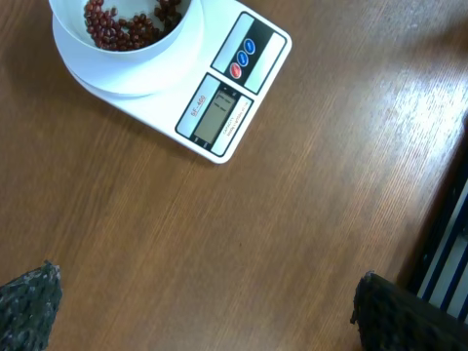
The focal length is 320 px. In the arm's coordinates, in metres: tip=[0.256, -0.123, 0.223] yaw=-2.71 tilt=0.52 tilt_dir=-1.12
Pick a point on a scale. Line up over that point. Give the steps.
Scale: at (227, 88)
Where the gripper would land: (214, 223)
Offset right in the picture: about 0.012 m
Offset up in the picture: about 0.136 m
Picture right, in the arm's axes = (cos(yaw), sin(yaw)) = (cos(-2.71), sin(-2.71)) = (-0.908, -0.418)
Picture up, in the arm's axes = (-sin(yaw), cos(yaw)) = (0.418, -0.908)
Move = offset right * picture right + offset up * picture up = 0.012 * (-0.908, -0.418) + 0.136 * (0.418, -0.908) = (0.046, -0.129) m
New position = tip + move = (0.256, -0.123) + (0.046, -0.129) = (0.302, -0.252) m
Distance to move = sqrt(0.046^2 + (-0.129)^2) = 0.137 m
Lined up before the move (within 0.02 m)? 0.137 >= 0.02, so no
